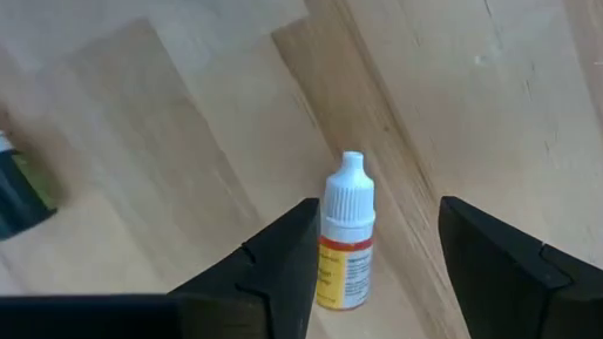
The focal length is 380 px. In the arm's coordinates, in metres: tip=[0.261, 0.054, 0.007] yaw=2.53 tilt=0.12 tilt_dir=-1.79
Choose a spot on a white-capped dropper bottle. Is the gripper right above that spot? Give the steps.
White-capped dropper bottle: at (345, 236)
Going straight down, the gripper lands at: (386, 195)
Error right in the picture: about -0.011 m
Error up in the picture: about -0.007 m
Picture right, in the arm's axes = (cos(yaw), sin(yaw)) = (cos(2.53), sin(2.53)) = (-0.819, 0.574)
Picture up, in the arm's axes = (-sin(yaw), cos(yaw)) = (-0.574, -0.819)
Move = error right * picture right + error up * picture up = -0.011 * (-0.819, 0.574) + (-0.007) * (-0.574, -0.819) = (0.013, -0.001) m
New position = tip + move = (0.261, 0.054) + (0.013, -0.001) = (0.274, 0.053) m
Length of the move = sqrt(0.013^2 + (-0.001)^2) = 0.013 m
Lined up (within 0.02 m)? 0.013 < 0.02, so yes
